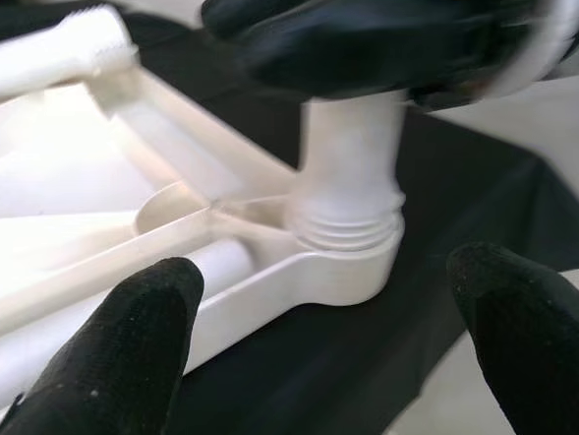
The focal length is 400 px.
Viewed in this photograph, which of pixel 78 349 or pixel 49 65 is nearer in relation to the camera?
pixel 78 349

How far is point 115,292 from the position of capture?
0.077 m

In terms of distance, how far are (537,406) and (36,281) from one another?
189 mm

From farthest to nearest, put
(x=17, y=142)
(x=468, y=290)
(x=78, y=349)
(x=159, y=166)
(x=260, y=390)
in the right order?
(x=17, y=142) > (x=159, y=166) > (x=260, y=390) > (x=468, y=290) > (x=78, y=349)

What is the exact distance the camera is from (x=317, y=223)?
7.01 inches

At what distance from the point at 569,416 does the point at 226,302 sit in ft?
0.431

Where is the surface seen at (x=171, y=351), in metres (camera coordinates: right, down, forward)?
(-0.023, 0.027, 0.080)

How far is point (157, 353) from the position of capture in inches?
2.89

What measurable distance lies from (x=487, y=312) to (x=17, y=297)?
0.184m

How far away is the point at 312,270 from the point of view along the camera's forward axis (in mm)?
189

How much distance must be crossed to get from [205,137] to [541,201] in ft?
0.899

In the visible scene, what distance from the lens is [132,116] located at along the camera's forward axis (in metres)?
0.346

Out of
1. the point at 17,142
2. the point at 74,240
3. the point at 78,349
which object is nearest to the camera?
the point at 78,349

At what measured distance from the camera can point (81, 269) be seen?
0.604 feet

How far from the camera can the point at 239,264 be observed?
0.639 feet

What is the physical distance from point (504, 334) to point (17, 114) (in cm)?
36.9

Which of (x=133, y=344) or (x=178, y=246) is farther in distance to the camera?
(x=178, y=246)

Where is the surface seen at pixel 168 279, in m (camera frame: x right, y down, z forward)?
(-0.026, 0.013, 0.086)

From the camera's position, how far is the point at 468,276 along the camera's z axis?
90 millimetres

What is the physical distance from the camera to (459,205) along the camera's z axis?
274 millimetres

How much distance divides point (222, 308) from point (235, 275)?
2.2 cm

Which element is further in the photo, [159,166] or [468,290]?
[159,166]

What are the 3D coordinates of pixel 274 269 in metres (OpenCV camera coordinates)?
(-0.006, 0.023, 0.178)
